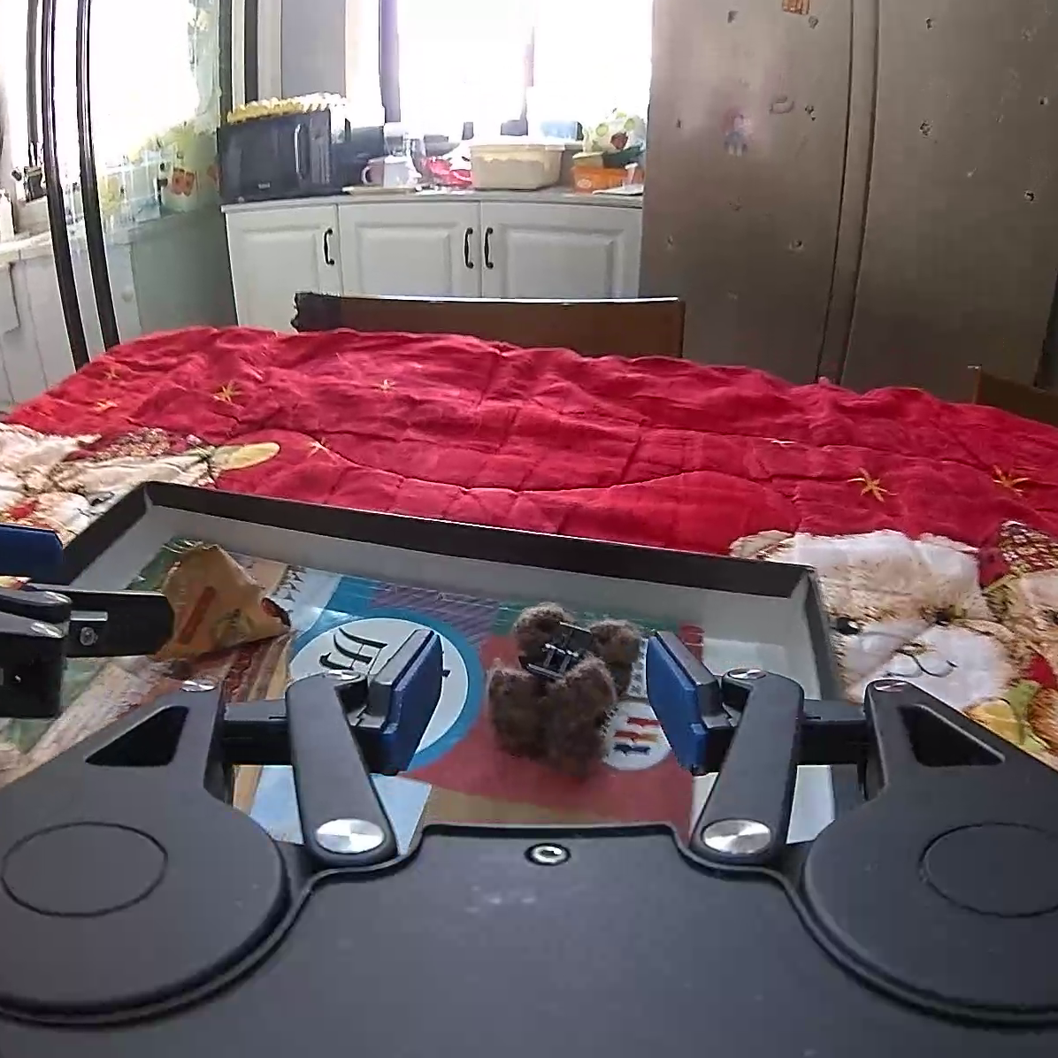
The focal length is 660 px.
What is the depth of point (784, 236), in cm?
118.7
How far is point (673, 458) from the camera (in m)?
0.405
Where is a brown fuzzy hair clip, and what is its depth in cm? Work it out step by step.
Location: (552, 716)
Opposite edges: (502, 663), (614, 704)
Apparent size = √((614 - 502)² + (704 - 663)²) = 119 px
Physical size ≈ 3.9 cm
Distance = focal length · physical size / apparent size = 660 · 3.9 / 119 = 21.6 cm
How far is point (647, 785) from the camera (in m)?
0.198
